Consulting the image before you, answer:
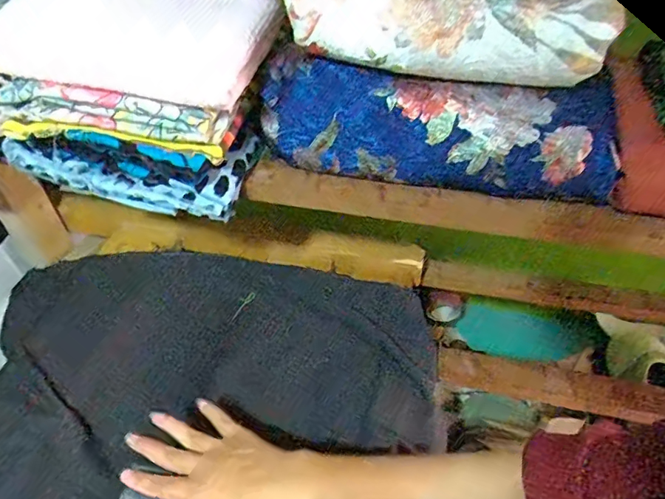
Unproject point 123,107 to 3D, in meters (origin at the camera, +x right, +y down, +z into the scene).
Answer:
(-0.160, -0.108, 0.368)

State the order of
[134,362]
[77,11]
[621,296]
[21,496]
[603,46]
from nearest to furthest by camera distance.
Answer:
[603,46] < [77,11] < [21,496] < [134,362] < [621,296]

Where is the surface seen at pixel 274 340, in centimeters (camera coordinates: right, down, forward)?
(-6.8, 10.7, 56.6)

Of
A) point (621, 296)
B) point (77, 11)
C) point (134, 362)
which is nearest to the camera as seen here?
point (77, 11)

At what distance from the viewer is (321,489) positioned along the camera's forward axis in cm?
38.4

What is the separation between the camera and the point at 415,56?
14.00 inches

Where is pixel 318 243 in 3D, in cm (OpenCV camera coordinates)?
(-1.9, -0.9, 65.7)

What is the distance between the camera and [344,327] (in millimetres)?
563

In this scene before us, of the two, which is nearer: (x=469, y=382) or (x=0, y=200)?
(x=469, y=382)

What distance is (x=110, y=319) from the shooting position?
58.2 cm

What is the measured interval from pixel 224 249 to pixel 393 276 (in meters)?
0.243

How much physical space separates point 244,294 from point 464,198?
0.302 metres

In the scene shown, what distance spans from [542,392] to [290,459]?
0.306 m

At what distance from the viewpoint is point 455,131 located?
378mm

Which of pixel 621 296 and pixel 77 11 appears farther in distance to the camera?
pixel 621 296

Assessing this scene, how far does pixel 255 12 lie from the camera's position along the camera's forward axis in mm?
403

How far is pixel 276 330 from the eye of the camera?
57.2 cm

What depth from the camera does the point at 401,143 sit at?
1.272 feet

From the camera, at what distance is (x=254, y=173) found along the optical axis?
445mm

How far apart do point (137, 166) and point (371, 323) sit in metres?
0.308

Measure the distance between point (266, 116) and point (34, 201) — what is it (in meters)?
0.443

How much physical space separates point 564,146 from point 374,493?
0.308 meters

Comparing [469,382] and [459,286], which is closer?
[469,382]
